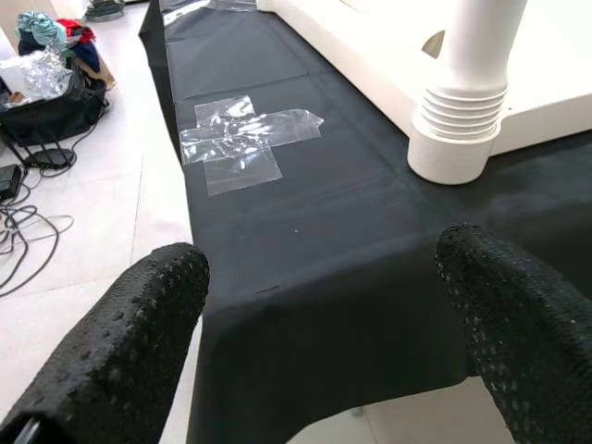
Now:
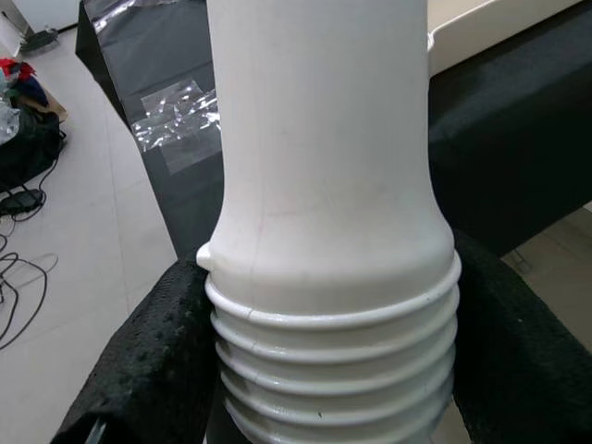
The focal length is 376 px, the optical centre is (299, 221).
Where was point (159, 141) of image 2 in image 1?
[204, 157]
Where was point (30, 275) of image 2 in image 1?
[43, 231]
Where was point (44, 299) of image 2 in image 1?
[51, 258]
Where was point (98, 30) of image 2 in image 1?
[166, 24]
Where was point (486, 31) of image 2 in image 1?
[552, 125]
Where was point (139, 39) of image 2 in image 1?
[204, 42]
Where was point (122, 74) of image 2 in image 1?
[181, 75]
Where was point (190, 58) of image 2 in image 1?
[249, 75]
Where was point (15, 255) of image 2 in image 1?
[33, 209]
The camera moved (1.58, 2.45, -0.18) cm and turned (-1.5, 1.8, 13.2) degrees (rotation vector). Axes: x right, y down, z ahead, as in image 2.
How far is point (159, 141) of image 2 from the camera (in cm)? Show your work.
Same point in image 1: (204, 157)
Lens distortion: small
Corrected for the turn = (204, 157) rotated by (1.5, -1.8, -13.2) degrees = (178, 171)
Disparity in y = 171 − 141 = 30 px
Pixels from centre = 171 − 221 = -50 px
Depth = (focal length × move down − pixels from centre × move ahead) ÷ disparity = (376 × 2.45 − (-50) × (-0.18)) ÷ 30 = (921.2 − 9) ÷ 30 = 912.2 ÷ 30 = 30.4 cm
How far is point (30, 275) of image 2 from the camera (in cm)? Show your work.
Same point in image 1: (43, 231)
Lens distortion: small
Corrected for the turn = (43, 231) rotated by (1.5, -1.8, -13.2) degrees = (34, 282)
Disparity in y = 282 − 275 = 7 px, too small to triangulate
Depth by eye ≈ 122.9 cm
